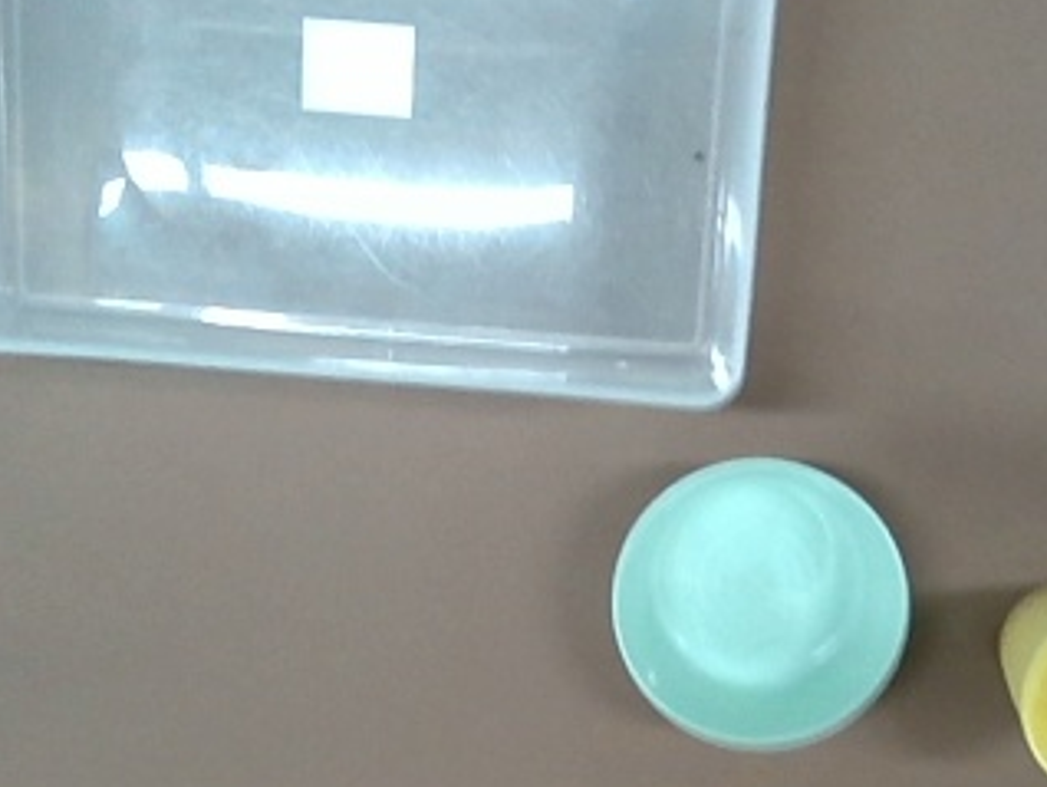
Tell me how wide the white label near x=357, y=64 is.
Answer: 0.044 meters
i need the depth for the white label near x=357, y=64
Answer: 0.516 meters
